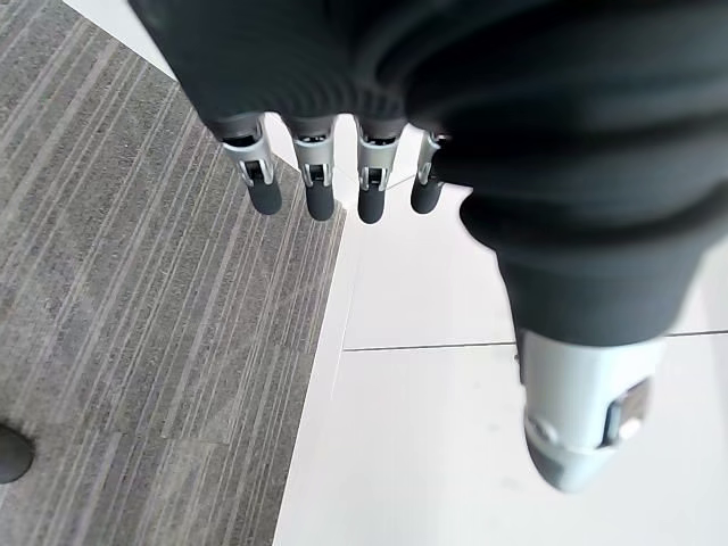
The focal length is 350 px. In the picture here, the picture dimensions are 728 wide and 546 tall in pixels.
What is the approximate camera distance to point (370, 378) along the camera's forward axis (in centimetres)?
66.8

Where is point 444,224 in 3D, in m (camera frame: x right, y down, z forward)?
(0.144, -0.134, 0.686)

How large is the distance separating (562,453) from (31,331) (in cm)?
66.2

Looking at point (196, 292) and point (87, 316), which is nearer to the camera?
point (87, 316)

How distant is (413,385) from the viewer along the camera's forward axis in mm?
590

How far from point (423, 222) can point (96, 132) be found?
0.593 m

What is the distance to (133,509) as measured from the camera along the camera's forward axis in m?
0.539

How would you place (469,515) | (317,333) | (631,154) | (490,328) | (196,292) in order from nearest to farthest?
(631,154)
(469,515)
(490,328)
(196,292)
(317,333)

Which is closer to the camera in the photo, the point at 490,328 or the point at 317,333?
the point at 490,328

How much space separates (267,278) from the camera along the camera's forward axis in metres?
0.756

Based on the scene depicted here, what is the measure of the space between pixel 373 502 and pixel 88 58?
2.852 feet

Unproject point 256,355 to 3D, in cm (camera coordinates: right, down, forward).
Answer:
(-23.0, 12.5, 71.2)

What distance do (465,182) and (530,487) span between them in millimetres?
464

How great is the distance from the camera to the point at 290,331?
30.50 inches

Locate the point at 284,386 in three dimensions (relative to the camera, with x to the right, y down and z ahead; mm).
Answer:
(-181, 196, 746)

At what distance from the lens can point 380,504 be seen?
548 millimetres

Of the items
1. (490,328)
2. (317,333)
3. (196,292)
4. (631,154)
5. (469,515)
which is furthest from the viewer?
(317,333)

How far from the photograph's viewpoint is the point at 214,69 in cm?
7.6

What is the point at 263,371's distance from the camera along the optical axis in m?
0.719

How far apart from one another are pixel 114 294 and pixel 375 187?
0.578 meters

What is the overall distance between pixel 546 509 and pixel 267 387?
1.716ft

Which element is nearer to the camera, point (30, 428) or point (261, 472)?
point (30, 428)

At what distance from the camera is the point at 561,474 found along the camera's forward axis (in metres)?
0.079
